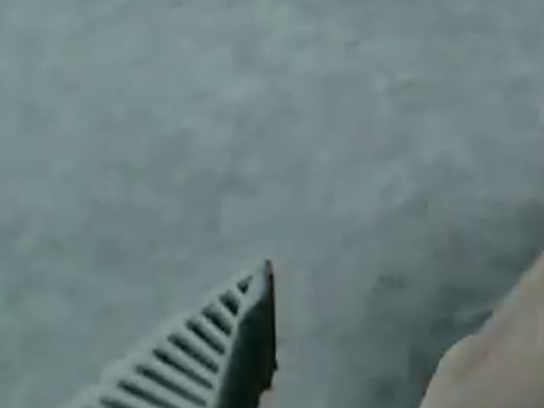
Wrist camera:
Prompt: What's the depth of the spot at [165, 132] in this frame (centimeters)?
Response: 35.8 cm

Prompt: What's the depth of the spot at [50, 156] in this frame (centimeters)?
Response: 34.9 cm

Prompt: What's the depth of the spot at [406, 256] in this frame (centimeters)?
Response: 33.1 cm

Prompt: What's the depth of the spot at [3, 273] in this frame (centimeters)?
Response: 32.2 cm

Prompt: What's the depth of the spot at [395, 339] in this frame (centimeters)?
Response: 31.3 cm

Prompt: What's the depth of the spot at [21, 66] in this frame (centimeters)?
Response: 37.3 cm

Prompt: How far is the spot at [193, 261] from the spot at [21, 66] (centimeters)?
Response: 14.0 cm

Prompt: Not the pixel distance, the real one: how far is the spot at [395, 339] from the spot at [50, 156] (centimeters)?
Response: 18.3 cm

